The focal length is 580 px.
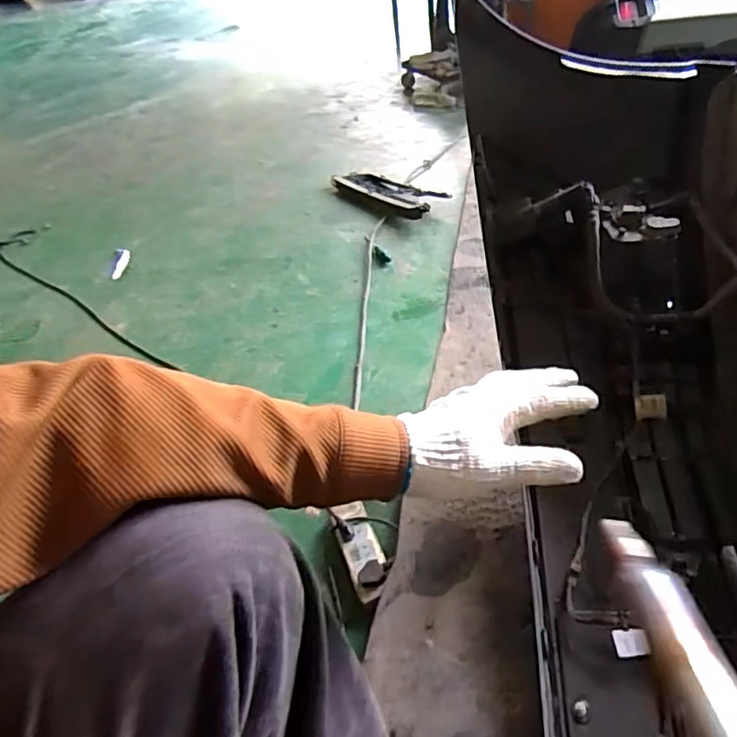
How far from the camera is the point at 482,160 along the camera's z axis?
986mm

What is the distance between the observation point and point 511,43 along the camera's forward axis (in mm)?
943

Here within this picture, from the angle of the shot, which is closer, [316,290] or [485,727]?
[485,727]

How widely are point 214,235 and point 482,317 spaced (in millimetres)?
951

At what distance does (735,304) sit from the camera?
3.057 feet

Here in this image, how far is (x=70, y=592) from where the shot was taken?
0.360 m

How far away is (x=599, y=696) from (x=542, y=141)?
83.6cm

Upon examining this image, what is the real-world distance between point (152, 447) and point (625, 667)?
0.661 metres

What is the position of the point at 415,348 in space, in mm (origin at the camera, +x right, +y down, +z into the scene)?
(114, -56, 1302)

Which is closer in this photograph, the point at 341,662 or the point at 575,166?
the point at 341,662

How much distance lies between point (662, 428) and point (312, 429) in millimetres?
659

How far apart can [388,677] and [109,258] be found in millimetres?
1460

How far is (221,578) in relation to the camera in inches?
14.18

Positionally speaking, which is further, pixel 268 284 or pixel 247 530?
pixel 268 284

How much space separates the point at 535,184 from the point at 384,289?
61.4 centimetres

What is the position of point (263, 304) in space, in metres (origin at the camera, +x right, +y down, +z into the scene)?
(-0.262, -0.183, 1.546)

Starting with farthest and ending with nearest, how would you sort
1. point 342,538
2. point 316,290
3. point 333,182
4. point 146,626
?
point 333,182 → point 316,290 → point 342,538 → point 146,626

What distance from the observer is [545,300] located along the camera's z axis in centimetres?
97.7

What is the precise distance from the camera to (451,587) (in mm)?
865

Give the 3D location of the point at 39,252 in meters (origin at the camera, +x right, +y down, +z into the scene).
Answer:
(-0.994, -0.381, 1.889)

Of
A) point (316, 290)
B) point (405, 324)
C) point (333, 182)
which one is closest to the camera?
point (405, 324)

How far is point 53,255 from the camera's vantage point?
6.091ft

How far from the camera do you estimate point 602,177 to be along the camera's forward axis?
923 millimetres
